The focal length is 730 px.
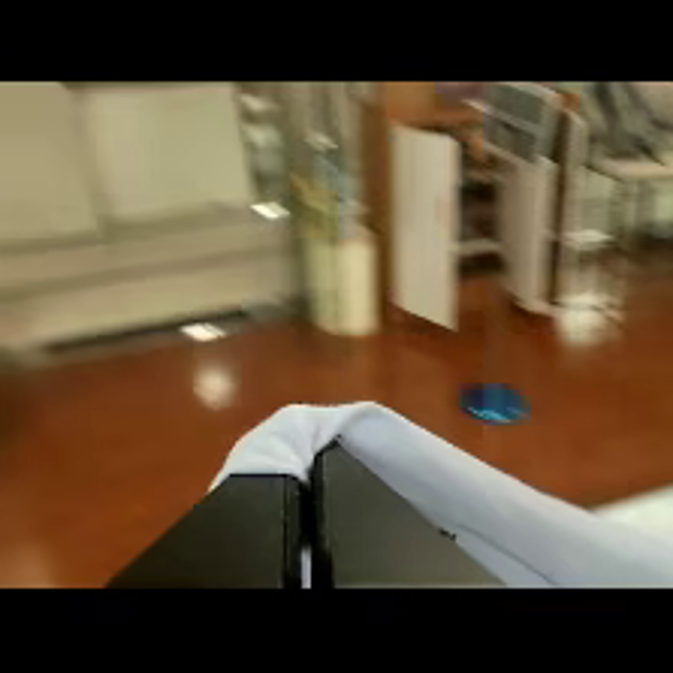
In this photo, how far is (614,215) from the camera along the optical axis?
2.917 metres

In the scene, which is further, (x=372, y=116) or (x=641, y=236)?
(x=641, y=236)

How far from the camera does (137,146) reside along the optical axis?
6.835ft

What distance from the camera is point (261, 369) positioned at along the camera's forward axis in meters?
2.270

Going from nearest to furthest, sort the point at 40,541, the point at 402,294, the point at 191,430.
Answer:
the point at 40,541 → the point at 191,430 → the point at 402,294

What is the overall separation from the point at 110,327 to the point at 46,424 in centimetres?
39.0

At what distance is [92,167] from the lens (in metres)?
2.058

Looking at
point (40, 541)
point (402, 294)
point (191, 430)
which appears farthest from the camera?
point (402, 294)

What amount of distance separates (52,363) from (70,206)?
502 mm

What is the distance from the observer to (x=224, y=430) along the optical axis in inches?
77.94

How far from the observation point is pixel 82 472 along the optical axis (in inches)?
71.80

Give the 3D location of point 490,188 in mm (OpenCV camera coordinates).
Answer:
(558, -538, 2659)

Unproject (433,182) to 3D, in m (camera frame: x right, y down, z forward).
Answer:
(0.295, -0.472, 2.237)

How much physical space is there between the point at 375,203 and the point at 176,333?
30.96 inches

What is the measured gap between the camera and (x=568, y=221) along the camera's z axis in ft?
8.457

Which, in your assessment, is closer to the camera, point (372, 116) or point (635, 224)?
point (372, 116)

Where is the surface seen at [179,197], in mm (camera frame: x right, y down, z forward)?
(-477, -423, 2199)

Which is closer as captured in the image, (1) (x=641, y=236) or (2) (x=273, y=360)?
(2) (x=273, y=360)

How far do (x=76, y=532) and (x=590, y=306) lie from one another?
1.867 metres

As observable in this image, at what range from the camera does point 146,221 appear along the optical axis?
218.6 cm

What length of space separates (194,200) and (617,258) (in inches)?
70.10

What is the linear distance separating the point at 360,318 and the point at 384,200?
0.419 metres

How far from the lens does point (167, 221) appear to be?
7.265ft
